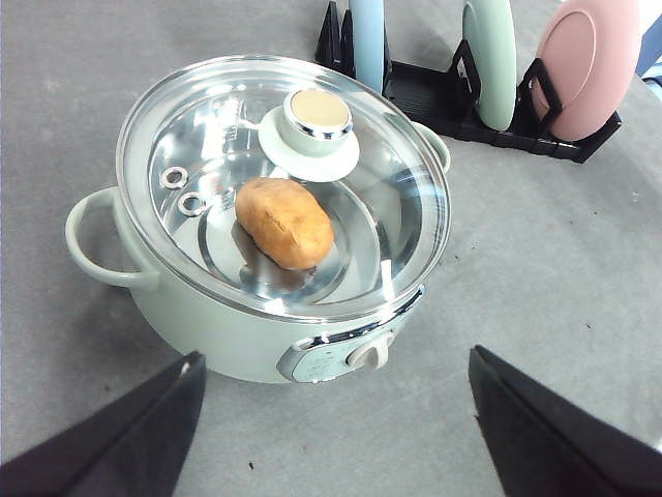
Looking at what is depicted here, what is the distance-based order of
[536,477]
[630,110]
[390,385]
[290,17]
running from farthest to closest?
1. [630,110]
2. [290,17]
3. [390,385]
4. [536,477]

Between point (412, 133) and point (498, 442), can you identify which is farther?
point (412, 133)

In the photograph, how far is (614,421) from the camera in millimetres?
474

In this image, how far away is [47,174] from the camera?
1.462ft

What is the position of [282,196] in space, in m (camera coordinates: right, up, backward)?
(-0.050, 0.042, -0.379)

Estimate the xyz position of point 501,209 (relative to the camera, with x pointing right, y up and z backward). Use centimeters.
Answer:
(20.0, 4.9, -60.0)

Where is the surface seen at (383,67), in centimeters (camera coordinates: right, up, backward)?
(4.2, 19.3, -50.5)

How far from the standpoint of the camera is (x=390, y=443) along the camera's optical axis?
40.0 cm

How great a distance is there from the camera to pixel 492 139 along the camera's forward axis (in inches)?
25.90

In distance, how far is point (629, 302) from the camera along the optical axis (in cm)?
57.3

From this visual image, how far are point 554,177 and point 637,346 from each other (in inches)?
9.92

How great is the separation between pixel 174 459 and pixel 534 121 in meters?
0.69

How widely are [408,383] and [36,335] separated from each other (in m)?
0.31

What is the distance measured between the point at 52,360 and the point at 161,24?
44.9cm

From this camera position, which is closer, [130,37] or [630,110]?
[130,37]

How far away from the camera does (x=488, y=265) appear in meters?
0.54

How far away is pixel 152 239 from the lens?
11.22 inches

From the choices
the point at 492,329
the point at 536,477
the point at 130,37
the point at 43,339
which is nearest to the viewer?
the point at 536,477

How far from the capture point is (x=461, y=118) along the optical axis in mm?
639

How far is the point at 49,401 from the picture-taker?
345 millimetres

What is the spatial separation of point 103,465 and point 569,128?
26.74 inches

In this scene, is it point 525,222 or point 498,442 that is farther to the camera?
point 525,222

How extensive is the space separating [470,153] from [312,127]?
0.40 m
